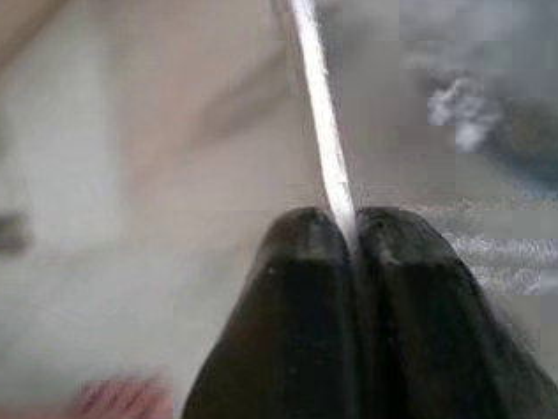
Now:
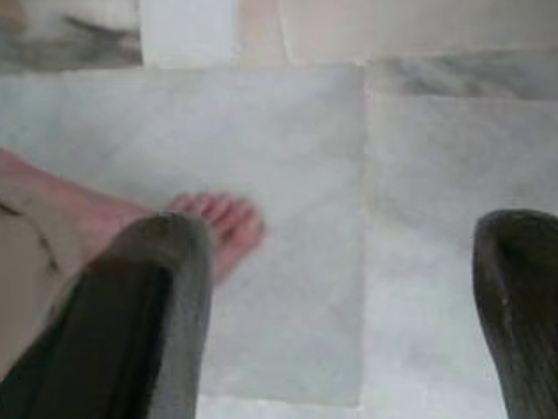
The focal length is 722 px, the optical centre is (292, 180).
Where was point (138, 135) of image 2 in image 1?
[33, 324]
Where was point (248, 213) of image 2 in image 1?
[161, 390]
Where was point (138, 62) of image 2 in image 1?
[25, 249]
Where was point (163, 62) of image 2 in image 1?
[50, 247]
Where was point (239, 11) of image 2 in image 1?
[121, 187]
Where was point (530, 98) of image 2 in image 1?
hidden
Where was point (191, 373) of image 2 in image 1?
on the gripper
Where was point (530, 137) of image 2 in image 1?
hidden
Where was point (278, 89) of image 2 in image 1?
[170, 261]
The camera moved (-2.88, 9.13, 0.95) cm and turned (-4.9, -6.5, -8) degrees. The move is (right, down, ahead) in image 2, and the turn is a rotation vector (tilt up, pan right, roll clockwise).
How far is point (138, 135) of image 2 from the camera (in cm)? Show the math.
Match in image 1: (33, 324)
Lens distortion: small
Without the rotation = (33, 324) rotated by (4.9, 6.5, 8) degrees = (112, 227)
Disparity in y = 227 - 135 = 92 px
Pixels from centre = 227 - 180 = 47 px
Depth = (focal length * move down - pixels from centre * move ahead) / disparity = (722 * 9.13 - 47 * 0.95) / 92 = (6591.86 - 44.65) / 92 = 6547.21 / 92 = 71.2 cm
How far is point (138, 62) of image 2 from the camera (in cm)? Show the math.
Match in image 1: (25, 249)
Lens distortion: small
Without the rotation = (25, 249) rotated by (4.9, 6.5, 8) degrees = (113, 155)
Disparity in y = 155 - 62 = 93 px
Pixels from centre = 155 - 180 = -25 px
Depth = (focal length * move down - pixels from centre * move ahead) / disparity = (722 * 9.13 - (-25) * 0.95) / 93 = (6591.86 - (-23.75)) / 93 = 6615.61 / 93 = 71.1 cm
